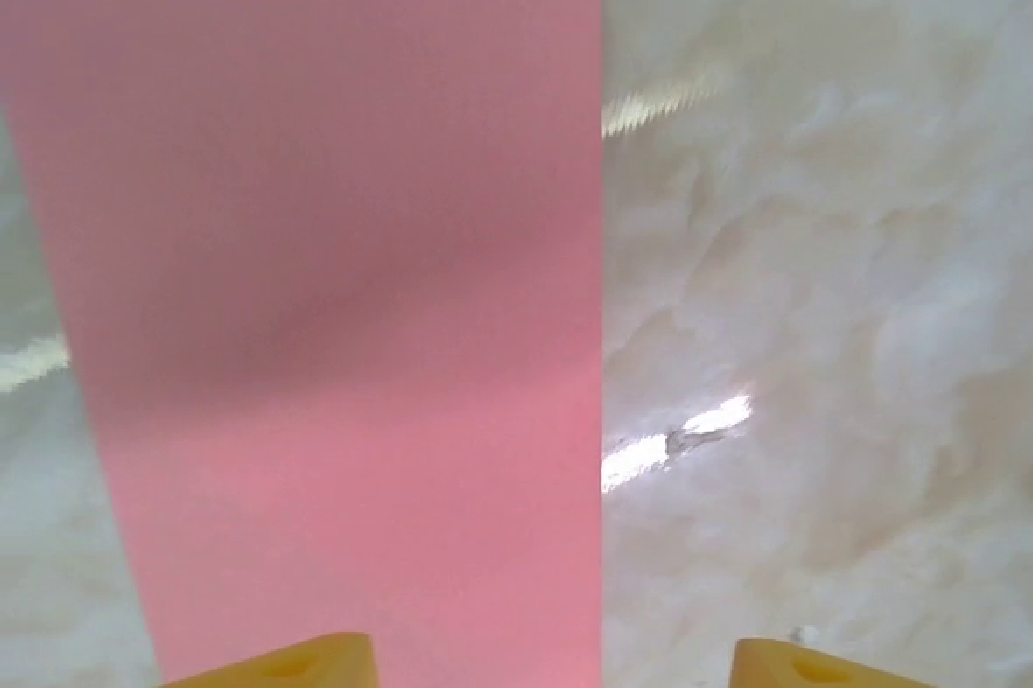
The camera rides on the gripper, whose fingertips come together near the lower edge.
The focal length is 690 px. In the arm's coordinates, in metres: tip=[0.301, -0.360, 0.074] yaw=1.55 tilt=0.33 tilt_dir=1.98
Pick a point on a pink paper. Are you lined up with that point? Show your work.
Pink paper: at (317, 202)
Going straight down, the gripper lands at: (473, 494)
Error right in the image ≈ -0.026 m
Error up in the image ≈ 0.060 m
Image right, in the arm's axes = (cos(yaw), sin(yaw)) = (cos(1.55), sin(1.55)) = (0.021, 1.000)
Image up, in the arm's axes = (-sin(yaw), cos(yaw)) = (-1.000, 0.021)
Move = error right · image right + error up · image up = -0.026 · (0.021, 1.000) + 0.060 · (-1.000, 0.021) = (-0.061, -0.025) m
Goal = tip + move = (0.301, -0.360) + (-0.061, -0.025) = (0.240, -0.385) m
Length of the move = √((-0.061)² + (-0.025)²) = 0.066 m
Lined up (within 0.02 m)? 0.066 ≥ 0.02, so no
